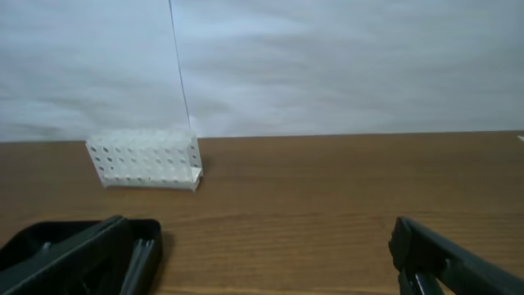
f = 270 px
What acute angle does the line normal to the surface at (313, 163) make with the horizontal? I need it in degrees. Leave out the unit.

90

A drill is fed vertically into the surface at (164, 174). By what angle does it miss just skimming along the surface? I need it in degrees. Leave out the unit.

2

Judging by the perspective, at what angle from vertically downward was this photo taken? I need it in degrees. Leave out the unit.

60

